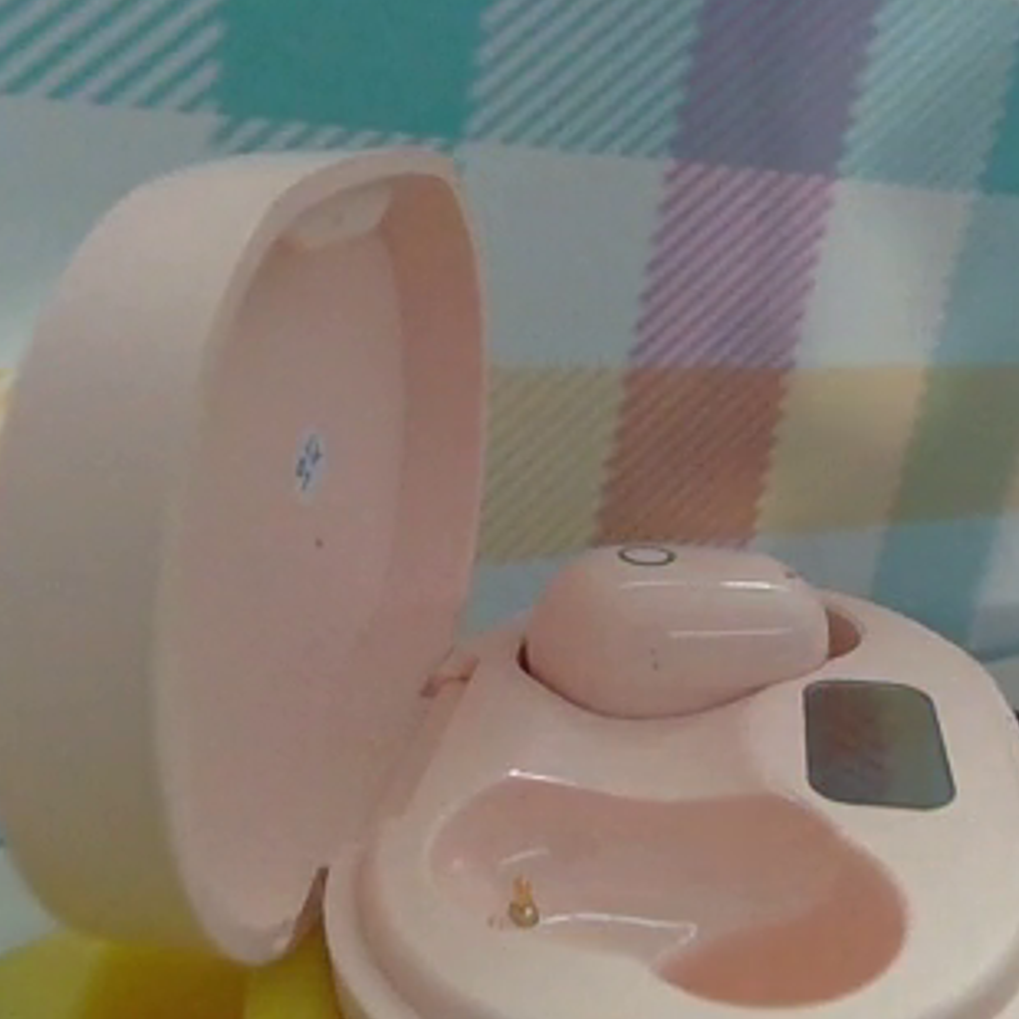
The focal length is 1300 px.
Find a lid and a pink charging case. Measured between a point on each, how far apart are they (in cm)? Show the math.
Lid: pixel (195, 369), depth ≈ 5.0 cm
Pink charging case: pixel (757, 935), depth ≈ 6.5 cm
Gap in the image plane ≈ 3.6 cm
Depth gap = 6.5 - 5.0 = 1.5 cm
Distance = √(gap in the image plane² + depth gap²) = √(3.6² + 1.5²) = 3.9 cm
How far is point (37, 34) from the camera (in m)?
0.378
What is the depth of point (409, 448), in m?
0.092
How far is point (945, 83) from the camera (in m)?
0.576
